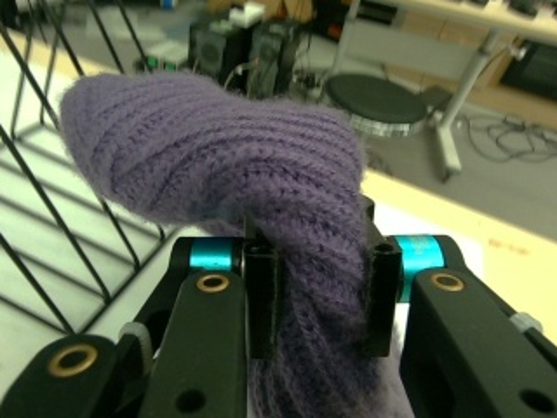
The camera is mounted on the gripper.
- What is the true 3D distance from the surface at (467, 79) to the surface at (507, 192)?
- 0.54m
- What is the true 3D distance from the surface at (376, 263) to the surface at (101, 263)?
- 0.23m
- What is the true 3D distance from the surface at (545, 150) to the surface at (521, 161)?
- 0.28m
